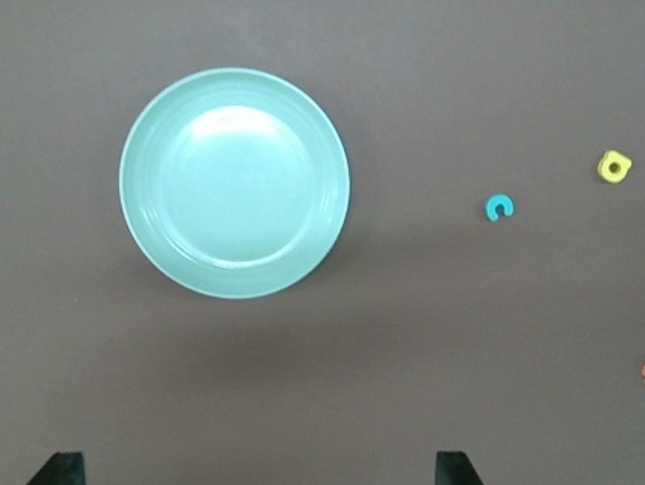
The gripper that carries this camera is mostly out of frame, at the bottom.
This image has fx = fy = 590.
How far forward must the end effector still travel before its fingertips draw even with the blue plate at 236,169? 14.6 in
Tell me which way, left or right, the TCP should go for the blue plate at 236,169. left
